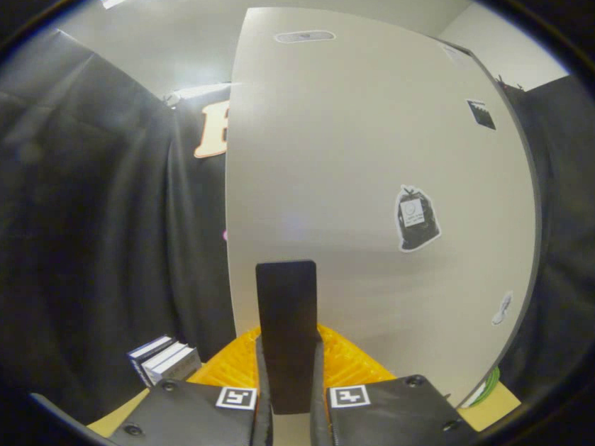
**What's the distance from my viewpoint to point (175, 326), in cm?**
Around 74.7 cm.

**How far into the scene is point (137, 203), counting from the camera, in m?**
0.670 m from the camera.

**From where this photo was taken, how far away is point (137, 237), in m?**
It's 0.662 m away.

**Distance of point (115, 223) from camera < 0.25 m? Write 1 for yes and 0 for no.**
0

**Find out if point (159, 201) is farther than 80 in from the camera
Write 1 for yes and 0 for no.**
0

